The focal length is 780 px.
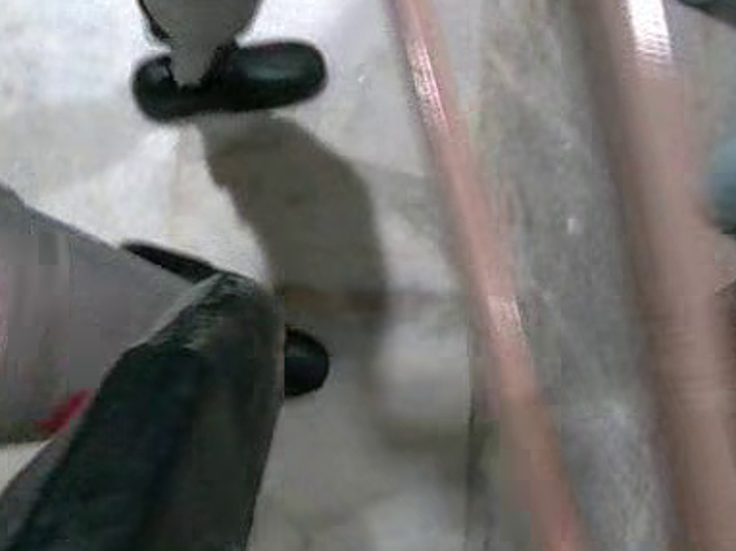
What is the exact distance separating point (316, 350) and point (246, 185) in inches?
6.95

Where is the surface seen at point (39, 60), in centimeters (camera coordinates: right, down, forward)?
(-32.4, -21.4, 79.5)

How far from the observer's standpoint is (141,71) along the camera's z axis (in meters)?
0.770

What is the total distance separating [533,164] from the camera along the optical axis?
0.798m

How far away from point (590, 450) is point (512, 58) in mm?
416

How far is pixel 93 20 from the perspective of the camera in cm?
80.3

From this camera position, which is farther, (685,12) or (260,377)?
(685,12)

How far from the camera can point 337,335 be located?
759 mm

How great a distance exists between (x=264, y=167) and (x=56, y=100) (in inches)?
8.44

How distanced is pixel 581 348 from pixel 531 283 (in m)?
0.083

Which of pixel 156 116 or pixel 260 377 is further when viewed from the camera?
pixel 156 116

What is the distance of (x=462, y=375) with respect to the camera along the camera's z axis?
0.762m

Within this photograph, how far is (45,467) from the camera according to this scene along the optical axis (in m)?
0.064

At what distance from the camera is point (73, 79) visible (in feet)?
2.596

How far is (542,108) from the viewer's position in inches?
31.81

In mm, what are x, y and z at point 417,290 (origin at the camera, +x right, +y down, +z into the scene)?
(51, 15, 770)

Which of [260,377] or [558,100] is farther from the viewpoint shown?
[558,100]

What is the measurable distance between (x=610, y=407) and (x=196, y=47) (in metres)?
0.513

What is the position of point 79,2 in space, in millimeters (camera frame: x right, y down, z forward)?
(-290, -277, 806)

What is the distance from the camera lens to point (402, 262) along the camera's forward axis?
0.773 m

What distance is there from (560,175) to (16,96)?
550 mm
